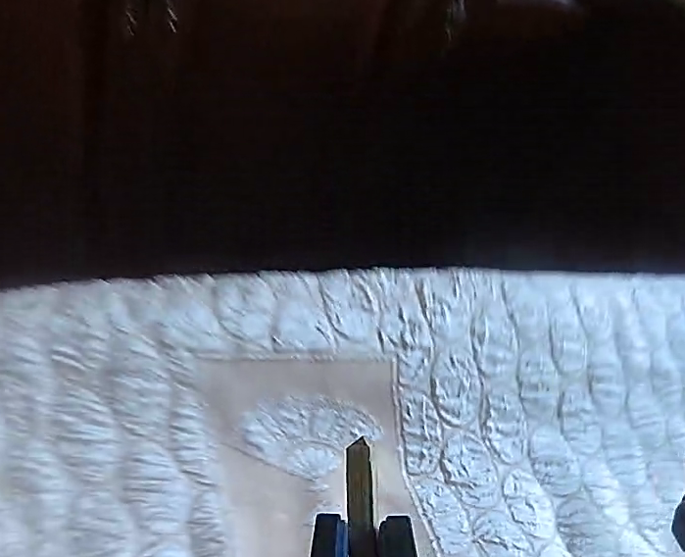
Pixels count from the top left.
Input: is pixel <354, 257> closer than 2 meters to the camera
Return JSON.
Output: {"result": true}
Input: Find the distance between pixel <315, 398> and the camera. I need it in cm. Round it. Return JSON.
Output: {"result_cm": 30}
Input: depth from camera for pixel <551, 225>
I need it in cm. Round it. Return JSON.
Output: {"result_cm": 116}
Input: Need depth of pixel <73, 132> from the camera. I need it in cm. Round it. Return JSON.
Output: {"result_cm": 76}
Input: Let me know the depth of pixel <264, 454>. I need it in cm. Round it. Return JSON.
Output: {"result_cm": 28}
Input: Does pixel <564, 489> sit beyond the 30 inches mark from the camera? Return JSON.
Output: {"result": false}
